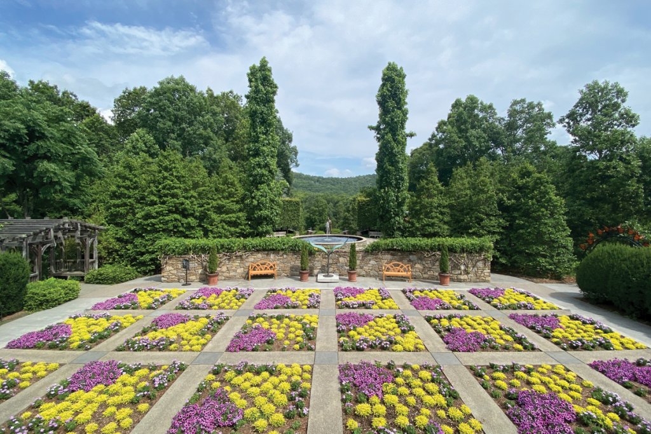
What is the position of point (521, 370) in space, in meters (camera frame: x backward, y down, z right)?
(-5.47, 3.17, 4.04)

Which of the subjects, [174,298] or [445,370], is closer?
[445,370]

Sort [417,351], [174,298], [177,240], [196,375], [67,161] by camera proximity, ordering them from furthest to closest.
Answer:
[67,161] > [177,240] > [174,298] > [417,351] > [196,375]

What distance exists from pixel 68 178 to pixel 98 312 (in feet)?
35.4

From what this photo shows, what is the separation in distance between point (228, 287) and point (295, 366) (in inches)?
256

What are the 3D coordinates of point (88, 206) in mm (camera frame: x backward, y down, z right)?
(-16953, -690, -15119)

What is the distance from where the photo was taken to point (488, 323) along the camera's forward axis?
7.84 meters

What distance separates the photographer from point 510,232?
15.1 m

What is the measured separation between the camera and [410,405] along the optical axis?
4.45m

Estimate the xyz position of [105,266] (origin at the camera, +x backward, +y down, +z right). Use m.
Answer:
(-13.15, 2.46, -10.91)

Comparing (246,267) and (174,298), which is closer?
(174,298)

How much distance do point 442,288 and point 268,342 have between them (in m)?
7.79

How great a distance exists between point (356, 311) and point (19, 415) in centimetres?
741

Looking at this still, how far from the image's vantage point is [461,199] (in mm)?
16047

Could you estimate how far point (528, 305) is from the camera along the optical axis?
917 centimetres

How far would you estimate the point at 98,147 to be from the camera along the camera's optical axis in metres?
27.4

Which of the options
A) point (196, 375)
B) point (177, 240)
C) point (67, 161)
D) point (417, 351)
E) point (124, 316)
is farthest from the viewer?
point (67, 161)

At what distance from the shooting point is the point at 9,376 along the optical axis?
17.1 ft

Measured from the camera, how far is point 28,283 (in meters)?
9.30

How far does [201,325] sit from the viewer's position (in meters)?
7.57

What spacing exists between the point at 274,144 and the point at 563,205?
16.2m

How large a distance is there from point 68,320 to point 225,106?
3379 centimetres

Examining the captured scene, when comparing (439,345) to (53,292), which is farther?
(53,292)
